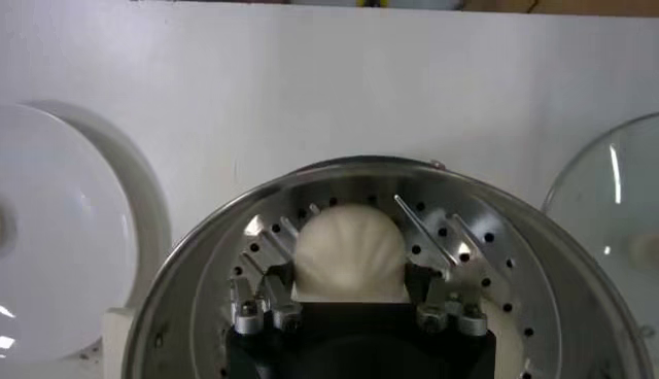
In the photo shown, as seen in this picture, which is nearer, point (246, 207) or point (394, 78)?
point (246, 207)

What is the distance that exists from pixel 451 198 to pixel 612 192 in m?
0.261

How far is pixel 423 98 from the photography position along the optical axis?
1.235 ft

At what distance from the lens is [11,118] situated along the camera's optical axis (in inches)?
15.63

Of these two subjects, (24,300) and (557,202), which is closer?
(557,202)

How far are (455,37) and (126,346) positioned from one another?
40.1 cm

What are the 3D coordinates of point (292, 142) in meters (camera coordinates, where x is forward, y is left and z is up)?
(0.392, 0.047, 0.056)

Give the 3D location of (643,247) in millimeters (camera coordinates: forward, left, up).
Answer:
(353, -327, -60)

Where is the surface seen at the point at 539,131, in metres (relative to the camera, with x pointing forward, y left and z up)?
(0.372, -0.228, 0.066)

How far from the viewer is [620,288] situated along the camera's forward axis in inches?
15.05

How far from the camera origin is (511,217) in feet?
0.760

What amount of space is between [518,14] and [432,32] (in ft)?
0.301

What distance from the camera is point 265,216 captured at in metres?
0.249

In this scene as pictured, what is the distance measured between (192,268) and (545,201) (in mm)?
369

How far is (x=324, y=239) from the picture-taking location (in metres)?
0.225

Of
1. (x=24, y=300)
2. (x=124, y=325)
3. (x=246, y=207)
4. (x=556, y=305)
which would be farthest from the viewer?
(x=24, y=300)

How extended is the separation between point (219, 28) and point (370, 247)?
315mm

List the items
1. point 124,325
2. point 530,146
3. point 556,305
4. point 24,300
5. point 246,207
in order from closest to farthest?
1. point 246,207
2. point 124,325
3. point 556,305
4. point 530,146
5. point 24,300

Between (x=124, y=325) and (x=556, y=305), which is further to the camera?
(x=556, y=305)

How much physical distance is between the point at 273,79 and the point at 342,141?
0.106 meters

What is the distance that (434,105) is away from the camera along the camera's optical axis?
37.6cm

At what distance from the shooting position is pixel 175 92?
395 millimetres

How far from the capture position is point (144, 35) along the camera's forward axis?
0.390m
